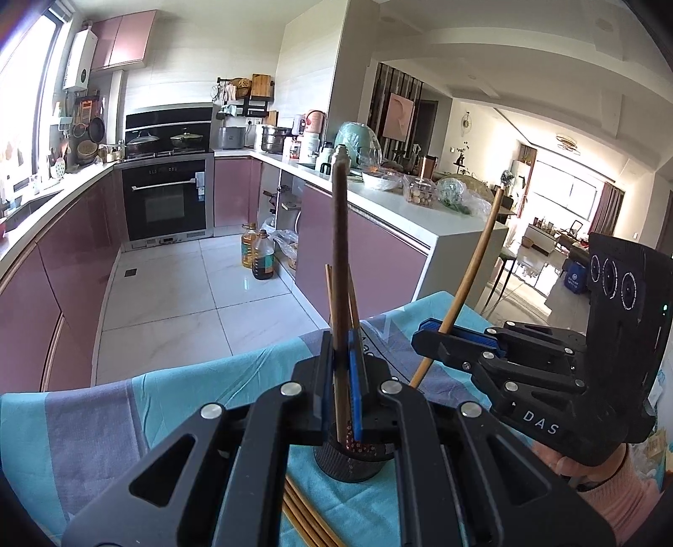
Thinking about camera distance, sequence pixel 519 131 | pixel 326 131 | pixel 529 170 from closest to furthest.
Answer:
pixel 326 131 → pixel 519 131 → pixel 529 170

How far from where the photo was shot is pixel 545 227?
3.619 meters

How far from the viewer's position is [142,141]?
1486 millimetres

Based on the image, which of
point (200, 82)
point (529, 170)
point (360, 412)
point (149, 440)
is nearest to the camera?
point (360, 412)

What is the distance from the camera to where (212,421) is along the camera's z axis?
62 millimetres

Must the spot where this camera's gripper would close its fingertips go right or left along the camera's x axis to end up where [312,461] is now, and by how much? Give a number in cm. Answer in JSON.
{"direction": "left", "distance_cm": 2.8}

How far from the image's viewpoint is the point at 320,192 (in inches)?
45.57

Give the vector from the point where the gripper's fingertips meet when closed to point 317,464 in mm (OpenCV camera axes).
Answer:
(-22, 173, 92)

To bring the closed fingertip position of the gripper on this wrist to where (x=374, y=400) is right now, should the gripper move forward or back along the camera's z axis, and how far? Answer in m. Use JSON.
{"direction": "back", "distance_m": 0.053}

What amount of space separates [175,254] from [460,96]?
4665 millimetres

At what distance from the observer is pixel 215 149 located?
1.951 m

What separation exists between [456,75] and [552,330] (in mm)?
4031

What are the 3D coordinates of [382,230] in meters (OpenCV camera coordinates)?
(0.146, -0.138, 0.847)

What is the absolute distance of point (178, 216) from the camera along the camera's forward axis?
1.877 m

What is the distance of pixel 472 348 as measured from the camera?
136 mm

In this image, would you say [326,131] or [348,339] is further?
[326,131]

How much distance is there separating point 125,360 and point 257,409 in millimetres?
1418

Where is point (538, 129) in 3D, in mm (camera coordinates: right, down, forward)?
(4024, -2872, 3435)

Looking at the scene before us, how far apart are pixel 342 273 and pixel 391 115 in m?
3.750

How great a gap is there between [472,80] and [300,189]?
3297 millimetres

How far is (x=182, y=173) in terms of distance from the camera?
171.3 centimetres

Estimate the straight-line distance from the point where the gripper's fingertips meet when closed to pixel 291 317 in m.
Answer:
1.398

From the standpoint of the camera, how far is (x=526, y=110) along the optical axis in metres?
2.520

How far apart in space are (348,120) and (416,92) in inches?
98.41

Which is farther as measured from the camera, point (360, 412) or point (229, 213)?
point (229, 213)

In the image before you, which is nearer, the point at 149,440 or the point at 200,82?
the point at 149,440

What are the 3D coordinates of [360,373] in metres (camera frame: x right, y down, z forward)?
(0.008, 0.037, 0.089)
